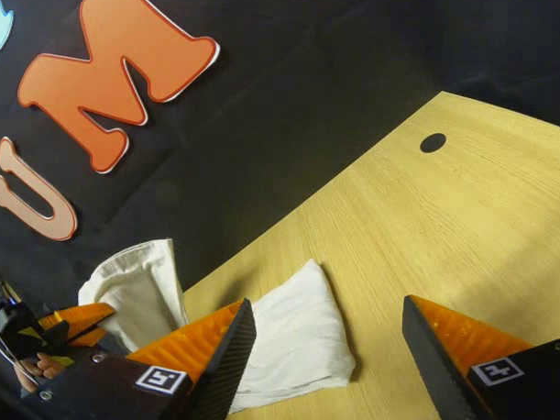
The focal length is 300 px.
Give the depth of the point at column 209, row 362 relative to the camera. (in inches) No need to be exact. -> 4 inches.
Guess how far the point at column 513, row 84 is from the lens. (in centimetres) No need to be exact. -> 45 centimetres.
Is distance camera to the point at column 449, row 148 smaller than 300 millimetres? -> No.
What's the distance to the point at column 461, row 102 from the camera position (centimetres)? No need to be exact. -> 46 centimetres.
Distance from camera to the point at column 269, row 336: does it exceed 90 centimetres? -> No.
